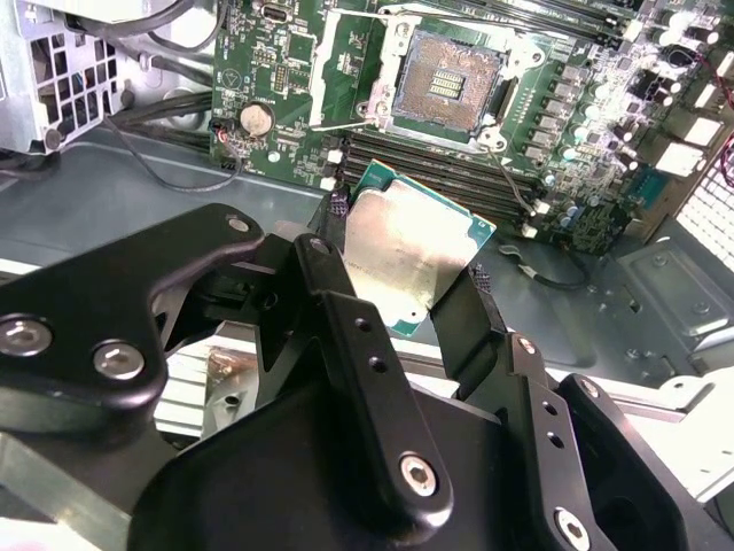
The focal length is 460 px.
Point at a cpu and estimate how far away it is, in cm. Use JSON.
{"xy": [406, 258], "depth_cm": 15.3}
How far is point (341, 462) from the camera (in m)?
0.069
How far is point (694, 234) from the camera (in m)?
0.273
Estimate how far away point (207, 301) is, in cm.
10.5
